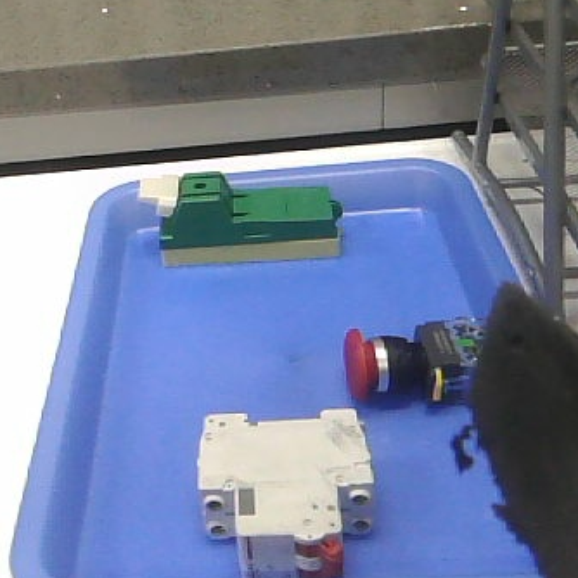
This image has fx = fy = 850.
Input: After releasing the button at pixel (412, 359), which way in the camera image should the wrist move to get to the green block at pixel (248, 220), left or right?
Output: left
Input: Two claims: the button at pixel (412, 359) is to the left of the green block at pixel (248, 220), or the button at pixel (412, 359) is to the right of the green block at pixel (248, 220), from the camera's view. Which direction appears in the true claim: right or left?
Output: right
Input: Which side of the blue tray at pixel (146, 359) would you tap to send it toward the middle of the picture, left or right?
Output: left
